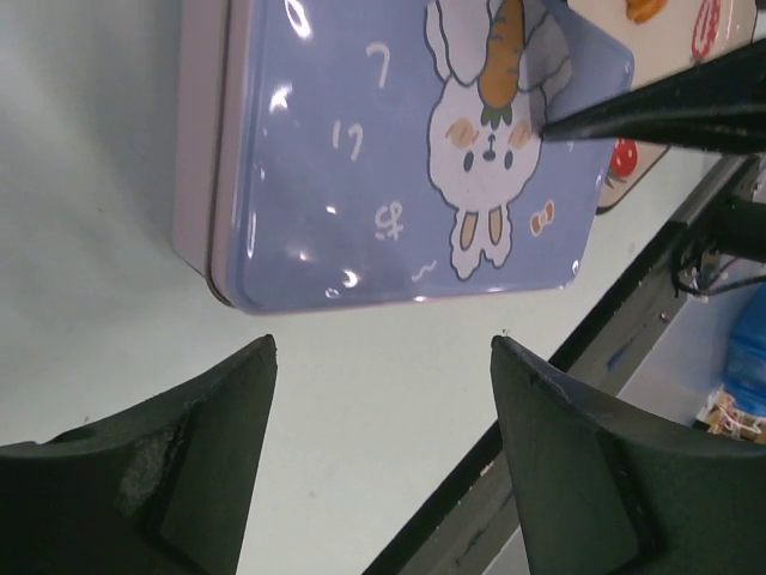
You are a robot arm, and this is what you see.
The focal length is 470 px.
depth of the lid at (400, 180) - 6.1 in
